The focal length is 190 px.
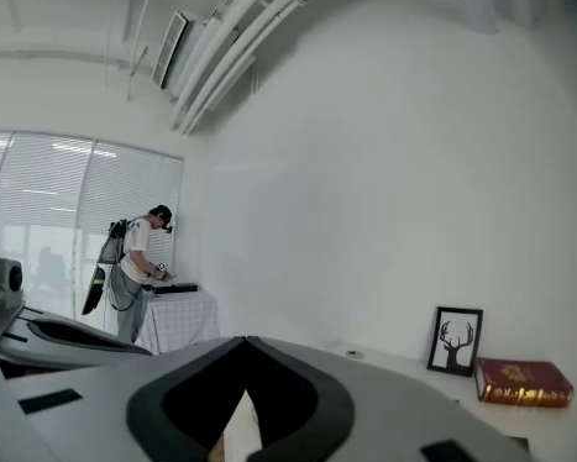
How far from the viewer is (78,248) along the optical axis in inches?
44.51

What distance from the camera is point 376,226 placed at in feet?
2.403

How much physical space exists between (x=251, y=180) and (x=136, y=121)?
1809mm

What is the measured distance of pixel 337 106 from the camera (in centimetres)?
90.7

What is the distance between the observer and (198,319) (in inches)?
55.60

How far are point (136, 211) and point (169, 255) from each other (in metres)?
0.625

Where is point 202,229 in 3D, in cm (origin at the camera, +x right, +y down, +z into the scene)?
(-98.7, -3.3, 198.7)

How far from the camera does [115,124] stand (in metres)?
1.448

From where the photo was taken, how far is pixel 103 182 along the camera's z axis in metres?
1.366

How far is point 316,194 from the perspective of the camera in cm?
95.4

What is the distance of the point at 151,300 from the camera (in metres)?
1.187

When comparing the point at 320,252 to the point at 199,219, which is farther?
the point at 199,219

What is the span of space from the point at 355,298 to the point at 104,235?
7.352 ft

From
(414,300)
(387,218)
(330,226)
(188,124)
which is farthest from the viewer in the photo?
(188,124)

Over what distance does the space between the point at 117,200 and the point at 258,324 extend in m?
1.917

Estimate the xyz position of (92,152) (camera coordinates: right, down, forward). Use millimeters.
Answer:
(-2061, -936, 1273)

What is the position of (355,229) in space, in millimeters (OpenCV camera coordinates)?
(282, -10, 792)

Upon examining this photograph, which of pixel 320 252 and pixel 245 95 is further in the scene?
pixel 245 95

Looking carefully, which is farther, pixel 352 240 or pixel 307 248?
pixel 307 248

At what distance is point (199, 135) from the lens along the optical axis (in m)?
2.238

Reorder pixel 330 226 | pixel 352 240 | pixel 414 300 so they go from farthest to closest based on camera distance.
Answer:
pixel 330 226, pixel 352 240, pixel 414 300

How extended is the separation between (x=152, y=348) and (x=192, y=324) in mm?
401

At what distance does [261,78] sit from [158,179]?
1561 millimetres
